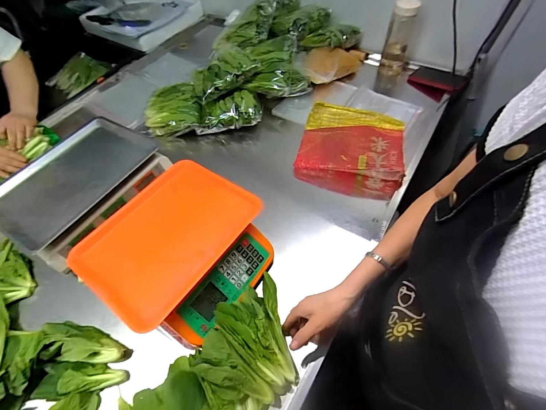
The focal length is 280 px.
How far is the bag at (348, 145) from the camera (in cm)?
77.1
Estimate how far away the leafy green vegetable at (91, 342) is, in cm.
51.2
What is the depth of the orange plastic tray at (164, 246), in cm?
52.4
